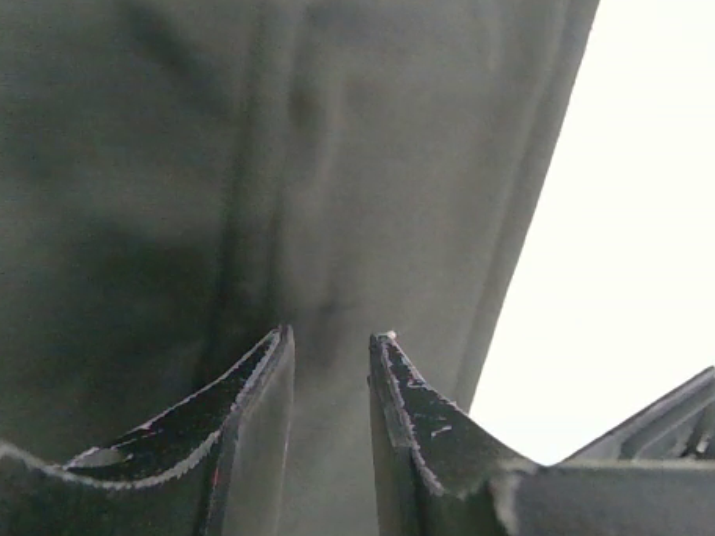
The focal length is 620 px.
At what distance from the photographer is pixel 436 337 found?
20.8cm

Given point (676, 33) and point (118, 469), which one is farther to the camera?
point (676, 33)

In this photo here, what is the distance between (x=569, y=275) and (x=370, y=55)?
0.454 ft

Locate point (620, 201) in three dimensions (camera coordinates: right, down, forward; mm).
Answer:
(110, -28, 258)

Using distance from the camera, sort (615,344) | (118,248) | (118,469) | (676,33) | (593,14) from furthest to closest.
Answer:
(615,344) > (676,33) > (593,14) > (118,248) > (118,469)

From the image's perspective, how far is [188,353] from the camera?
147 millimetres

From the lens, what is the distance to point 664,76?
249 mm

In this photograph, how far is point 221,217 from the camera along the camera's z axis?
143 millimetres

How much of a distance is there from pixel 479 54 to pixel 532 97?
0.03 m

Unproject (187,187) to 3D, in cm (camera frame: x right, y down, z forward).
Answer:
(-3.8, -1.8, 13.6)

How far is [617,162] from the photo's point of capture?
246 mm

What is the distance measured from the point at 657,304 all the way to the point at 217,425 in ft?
0.94

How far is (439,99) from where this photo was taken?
176 mm

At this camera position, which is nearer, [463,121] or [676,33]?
[463,121]

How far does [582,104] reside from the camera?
22.0 cm

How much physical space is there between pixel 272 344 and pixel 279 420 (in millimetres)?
16

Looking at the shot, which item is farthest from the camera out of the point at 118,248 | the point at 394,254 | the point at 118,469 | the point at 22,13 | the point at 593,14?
the point at 593,14

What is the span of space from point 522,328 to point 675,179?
111 millimetres

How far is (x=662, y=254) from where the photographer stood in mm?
299

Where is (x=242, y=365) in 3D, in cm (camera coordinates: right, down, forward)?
(-2.2, 1.9, 11.8)

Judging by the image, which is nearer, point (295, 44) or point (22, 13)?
point (22, 13)

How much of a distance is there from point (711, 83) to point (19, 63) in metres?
0.28

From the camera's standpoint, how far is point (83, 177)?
4.83 inches
